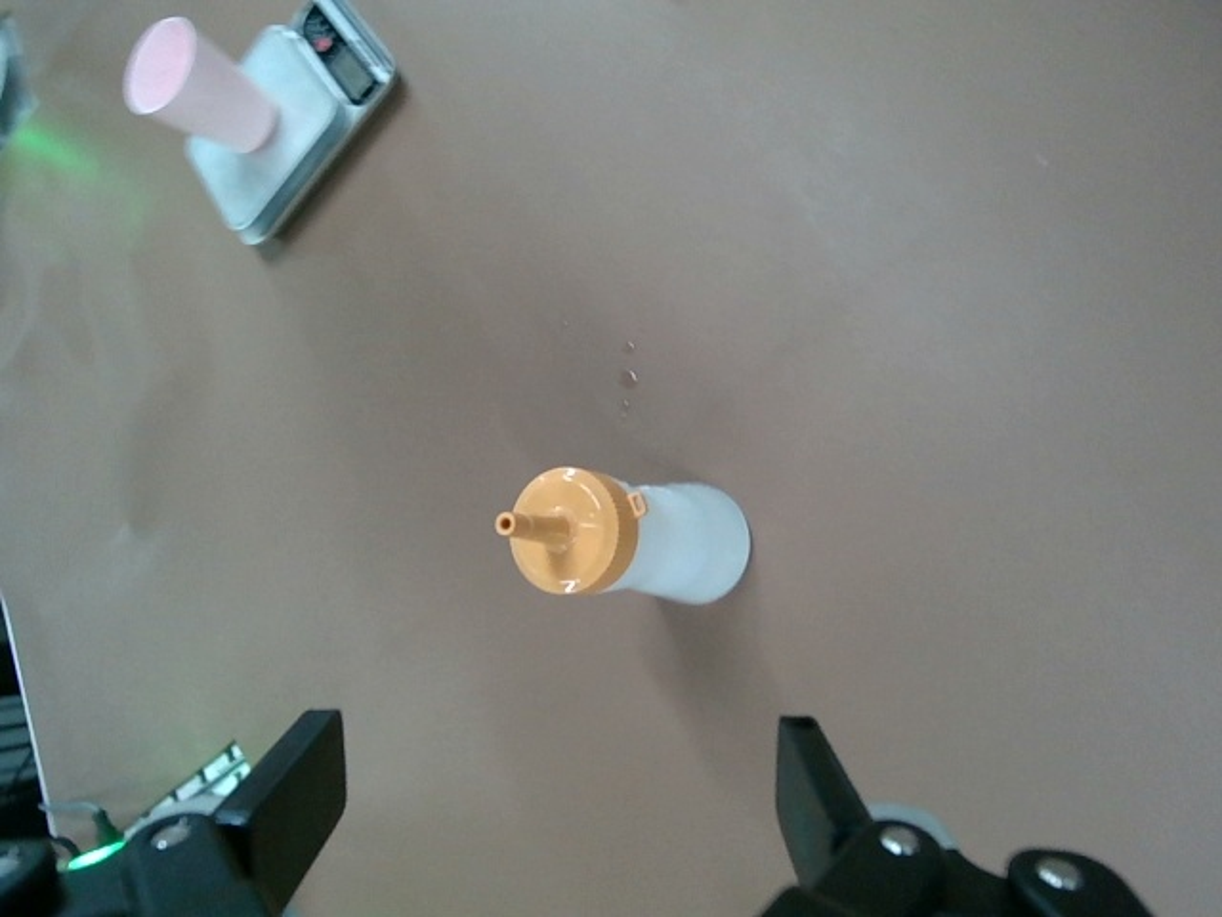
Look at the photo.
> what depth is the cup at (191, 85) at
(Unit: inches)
I'd say 21.5 in.
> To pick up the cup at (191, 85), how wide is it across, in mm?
Something like 67 mm.
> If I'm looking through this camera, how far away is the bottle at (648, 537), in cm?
Looks like 31.7 cm.
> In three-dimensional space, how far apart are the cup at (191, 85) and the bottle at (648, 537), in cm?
Around 51.1 cm.
